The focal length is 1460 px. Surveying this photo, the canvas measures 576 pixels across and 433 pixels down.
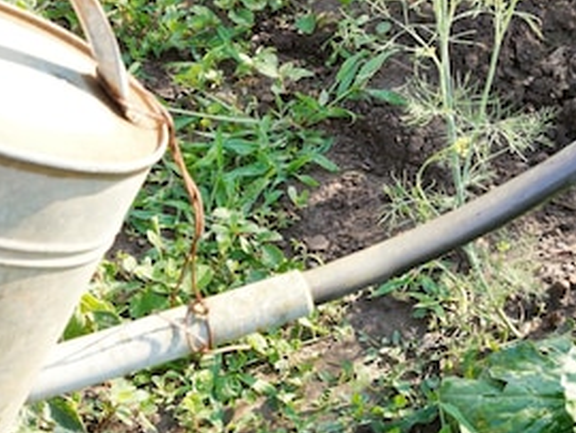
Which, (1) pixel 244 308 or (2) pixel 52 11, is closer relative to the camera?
(1) pixel 244 308

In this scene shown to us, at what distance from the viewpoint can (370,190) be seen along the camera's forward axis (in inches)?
119

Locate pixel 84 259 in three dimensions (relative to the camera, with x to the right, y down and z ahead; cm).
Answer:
(-24, 5, 173)

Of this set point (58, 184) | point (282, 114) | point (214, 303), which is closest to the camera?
point (58, 184)

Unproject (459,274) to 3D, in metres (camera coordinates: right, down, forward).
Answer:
(0.34, 0.11, 2.83)

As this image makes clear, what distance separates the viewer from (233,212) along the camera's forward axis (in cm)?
295

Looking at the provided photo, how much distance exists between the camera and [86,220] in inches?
66.0

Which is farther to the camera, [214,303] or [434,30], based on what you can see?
[434,30]

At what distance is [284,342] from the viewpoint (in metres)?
2.77

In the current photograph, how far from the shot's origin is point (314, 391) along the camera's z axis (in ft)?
8.88

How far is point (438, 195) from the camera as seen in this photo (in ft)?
9.69

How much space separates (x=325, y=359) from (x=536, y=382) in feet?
1.46

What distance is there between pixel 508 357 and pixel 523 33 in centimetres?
95

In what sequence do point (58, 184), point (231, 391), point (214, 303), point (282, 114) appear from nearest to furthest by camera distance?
point (58, 184) < point (214, 303) < point (231, 391) < point (282, 114)

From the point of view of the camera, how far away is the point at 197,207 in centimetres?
196

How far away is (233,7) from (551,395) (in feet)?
4.37

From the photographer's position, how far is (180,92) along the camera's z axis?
3.22 meters

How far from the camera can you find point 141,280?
113 inches

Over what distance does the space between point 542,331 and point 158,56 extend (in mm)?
1122

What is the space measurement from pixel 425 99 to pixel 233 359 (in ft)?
2.41

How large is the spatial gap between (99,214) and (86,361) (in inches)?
15.9

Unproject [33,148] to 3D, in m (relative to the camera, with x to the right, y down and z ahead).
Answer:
(-0.28, -0.07, 1.62)

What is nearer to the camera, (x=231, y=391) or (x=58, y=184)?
(x=58, y=184)
